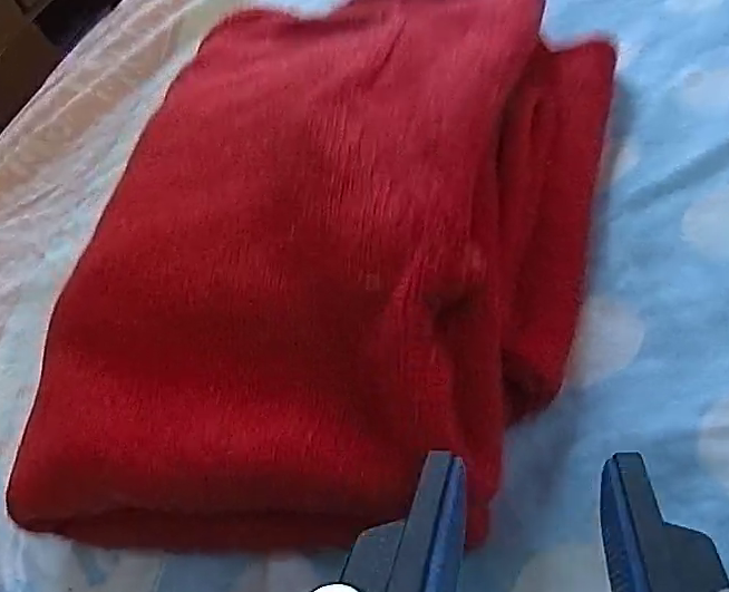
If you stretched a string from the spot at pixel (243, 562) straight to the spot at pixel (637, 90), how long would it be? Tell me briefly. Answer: Best guess: 21.5 centimeters.
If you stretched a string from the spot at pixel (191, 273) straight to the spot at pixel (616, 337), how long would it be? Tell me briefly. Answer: Best guess: 12.6 centimeters.
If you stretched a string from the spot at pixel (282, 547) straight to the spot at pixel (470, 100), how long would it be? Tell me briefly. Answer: Best guess: 14.2 centimeters.
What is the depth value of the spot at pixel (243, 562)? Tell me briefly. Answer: 19.0 centimeters or so.
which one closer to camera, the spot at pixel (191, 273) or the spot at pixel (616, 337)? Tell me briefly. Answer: That would be the spot at pixel (616, 337).
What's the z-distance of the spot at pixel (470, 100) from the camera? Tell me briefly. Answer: I'd estimate 20.1 centimeters.
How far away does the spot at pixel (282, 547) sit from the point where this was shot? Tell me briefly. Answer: 18.4 centimeters from the camera.
